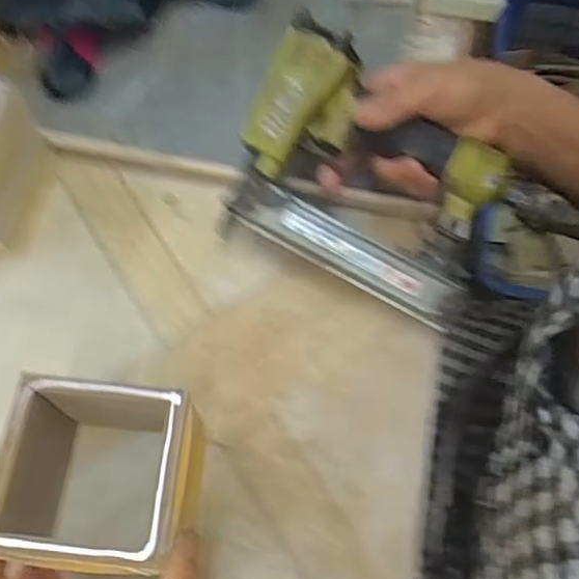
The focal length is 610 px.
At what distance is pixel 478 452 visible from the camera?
0.476 meters

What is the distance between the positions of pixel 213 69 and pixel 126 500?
13.26 inches

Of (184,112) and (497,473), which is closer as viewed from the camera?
(497,473)

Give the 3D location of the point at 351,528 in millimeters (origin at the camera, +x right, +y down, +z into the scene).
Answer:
(38, 147, 383)

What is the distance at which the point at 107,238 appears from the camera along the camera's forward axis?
0.444 meters

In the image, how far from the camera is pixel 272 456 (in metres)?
0.396

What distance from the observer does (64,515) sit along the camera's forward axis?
1.203 ft

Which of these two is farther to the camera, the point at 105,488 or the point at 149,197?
the point at 149,197

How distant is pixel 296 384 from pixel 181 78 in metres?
0.265

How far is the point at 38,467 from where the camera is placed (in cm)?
37.2

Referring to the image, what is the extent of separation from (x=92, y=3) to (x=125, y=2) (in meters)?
0.025

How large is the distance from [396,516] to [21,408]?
0.230 m

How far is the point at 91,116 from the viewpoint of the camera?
1.581ft

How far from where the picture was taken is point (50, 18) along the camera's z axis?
0.486 metres

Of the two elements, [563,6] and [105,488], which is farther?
[563,6]

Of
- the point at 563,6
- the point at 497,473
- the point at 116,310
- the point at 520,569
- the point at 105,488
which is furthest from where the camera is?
the point at 563,6

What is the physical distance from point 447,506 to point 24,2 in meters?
0.512

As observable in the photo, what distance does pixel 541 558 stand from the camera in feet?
0.876

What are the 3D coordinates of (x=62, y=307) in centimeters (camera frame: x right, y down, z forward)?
(-15.7, 1.2, 42.2)

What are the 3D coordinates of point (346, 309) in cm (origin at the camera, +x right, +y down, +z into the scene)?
(4.0, 1.4, 43.2)

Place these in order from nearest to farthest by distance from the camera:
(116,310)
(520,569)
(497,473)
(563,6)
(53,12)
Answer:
(520,569) → (497,473) → (116,310) → (53,12) → (563,6)

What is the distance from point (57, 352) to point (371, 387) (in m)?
0.213

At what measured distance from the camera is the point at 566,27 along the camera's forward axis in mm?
1080
